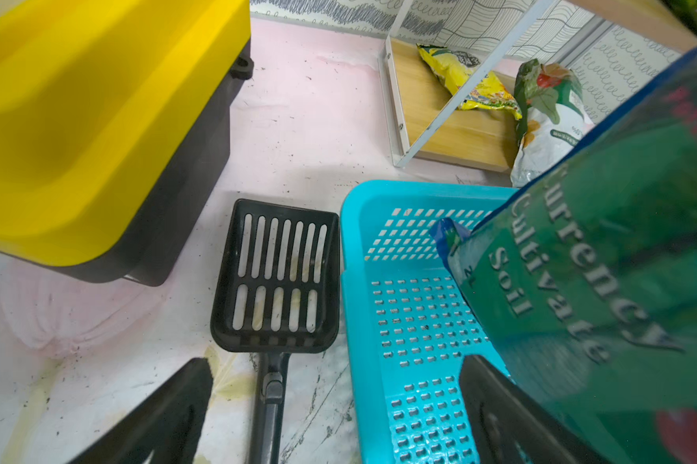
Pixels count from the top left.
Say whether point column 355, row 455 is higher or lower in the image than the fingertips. Lower
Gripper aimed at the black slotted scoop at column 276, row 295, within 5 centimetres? No
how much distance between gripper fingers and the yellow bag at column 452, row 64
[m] 0.398 metres
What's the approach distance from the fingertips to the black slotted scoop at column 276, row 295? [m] 0.125 metres
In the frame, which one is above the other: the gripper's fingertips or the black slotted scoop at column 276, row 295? The black slotted scoop at column 276, row 295
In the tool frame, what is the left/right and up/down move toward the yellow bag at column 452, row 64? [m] Right 0.158 metres, up 0.105 metres
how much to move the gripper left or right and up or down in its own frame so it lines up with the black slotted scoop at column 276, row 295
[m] Left 0.055 metres, down 0.077 metres
